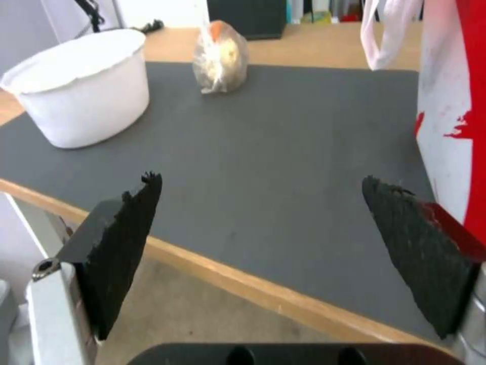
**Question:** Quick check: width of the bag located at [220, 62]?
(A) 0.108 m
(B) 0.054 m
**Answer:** (A) 0.108 m

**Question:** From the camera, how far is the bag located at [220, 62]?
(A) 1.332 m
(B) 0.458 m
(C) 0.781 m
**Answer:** (B) 0.458 m

